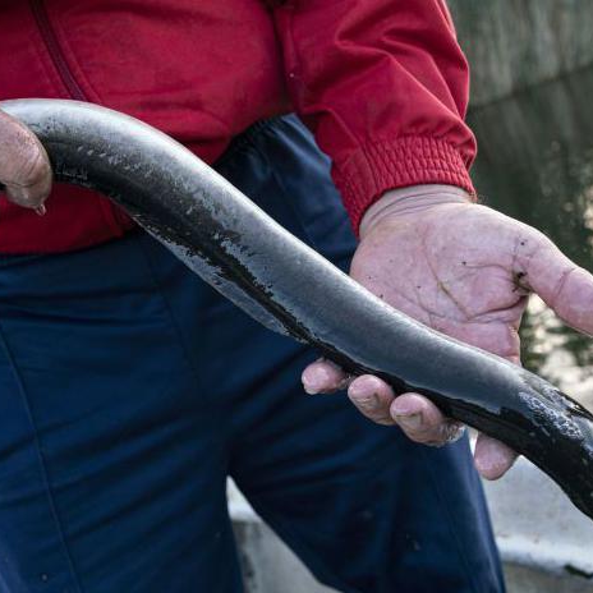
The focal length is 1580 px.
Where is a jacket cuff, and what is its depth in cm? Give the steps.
Location: (396, 170)
Endpoints: (336, 183), (462, 157)
Size in the image = √((462 - 336)² + (183 - 157)²) = 129 px
Real size ≈ 8.5 cm
Distance = focal length × real size / size in the image = 1580 × 8.5 / 129 = 104.1 cm
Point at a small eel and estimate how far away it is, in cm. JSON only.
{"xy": [260, 292], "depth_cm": 100.1}
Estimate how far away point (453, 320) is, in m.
1.017
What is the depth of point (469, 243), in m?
1.000
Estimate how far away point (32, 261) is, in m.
1.093
